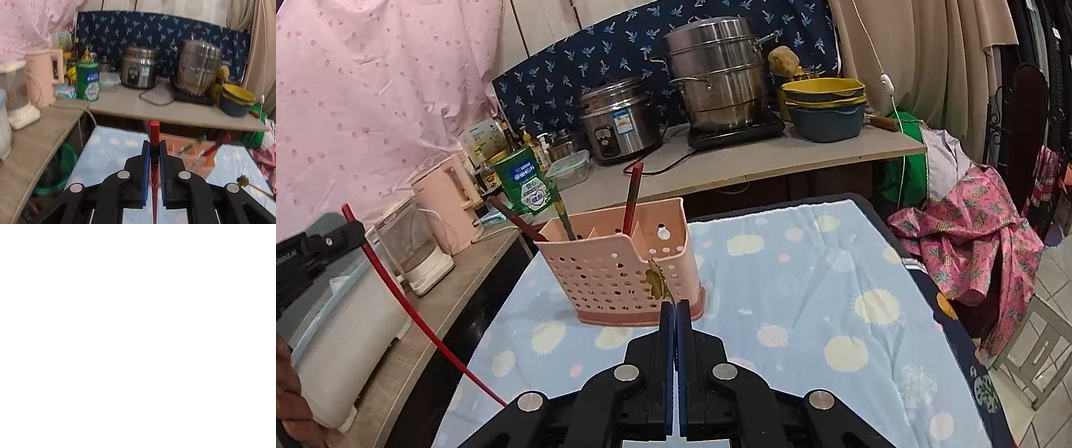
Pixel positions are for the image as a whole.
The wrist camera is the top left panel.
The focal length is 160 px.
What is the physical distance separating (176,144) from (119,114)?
382mm

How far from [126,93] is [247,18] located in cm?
115.6

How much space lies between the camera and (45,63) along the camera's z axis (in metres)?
0.551

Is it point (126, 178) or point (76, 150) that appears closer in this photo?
point (126, 178)

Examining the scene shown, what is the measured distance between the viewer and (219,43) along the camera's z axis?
3.403ft

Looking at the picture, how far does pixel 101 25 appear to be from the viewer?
3.516 feet

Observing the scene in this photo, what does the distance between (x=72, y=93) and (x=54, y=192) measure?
0.488 metres

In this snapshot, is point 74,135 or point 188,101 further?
point 188,101

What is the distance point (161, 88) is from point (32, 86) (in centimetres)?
81.2

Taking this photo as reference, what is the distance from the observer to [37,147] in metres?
0.411

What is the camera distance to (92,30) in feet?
3.596

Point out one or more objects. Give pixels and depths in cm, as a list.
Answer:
- counter [120,107]: 77.3 cm

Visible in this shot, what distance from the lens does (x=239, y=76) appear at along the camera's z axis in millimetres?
1025

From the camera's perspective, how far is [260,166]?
29.89 inches

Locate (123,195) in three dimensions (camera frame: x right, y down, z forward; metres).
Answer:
(-0.008, 0.041, 0.069)

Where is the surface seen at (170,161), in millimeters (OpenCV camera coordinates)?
(20, 31, 93)

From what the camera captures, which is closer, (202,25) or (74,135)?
(74,135)

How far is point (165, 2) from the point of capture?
102.4 cm
